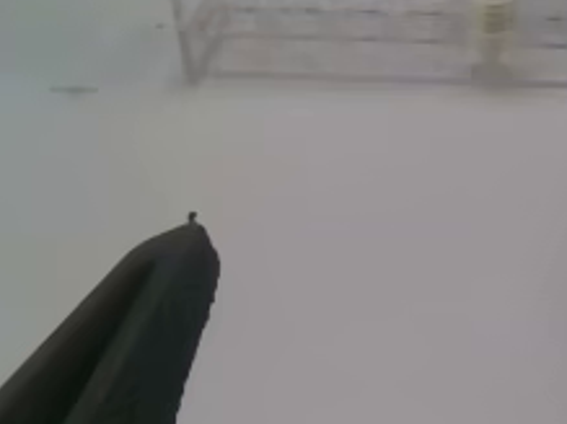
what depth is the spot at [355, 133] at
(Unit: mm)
451
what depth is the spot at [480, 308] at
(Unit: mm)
335
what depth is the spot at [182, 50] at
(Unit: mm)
501
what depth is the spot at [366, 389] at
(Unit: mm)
309
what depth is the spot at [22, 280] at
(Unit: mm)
384
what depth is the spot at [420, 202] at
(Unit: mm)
397
